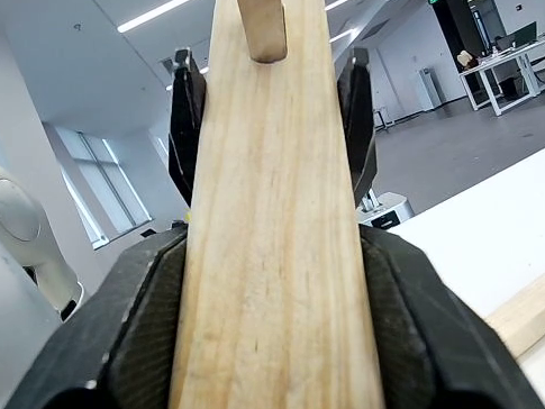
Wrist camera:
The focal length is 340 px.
<question>What's the distance from my viewpoint to point [298, 9]? Use m. Reply in plain English.</question>
<answer>0.117 m or so.</answer>
<question>What's the distance from my viewpoint to point [254, 356]? Use m. Reply in plain English.</question>
<answer>0.064 m or so.</answer>
<question>What's the distance from my viewpoint to point [544, 155]? Use m. Reply in plain English.</question>
<answer>0.617 m or so.</answer>
<question>What's the distance from my viewpoint to point [334, 196]? Use m. Reply in plain English.</question>
<answer>0.080 m or so.</answer>
<question>What's the distance from my viewpoint to point [268, 153]? Use m. Reply in plain English.</question>
<answer>0.089 m or so.</answer>
<question>What's the distance from my viewpoint to point [428, 212]? Use m. Reply in plain English.</question>
<answer>0.641 m or so.</answer>
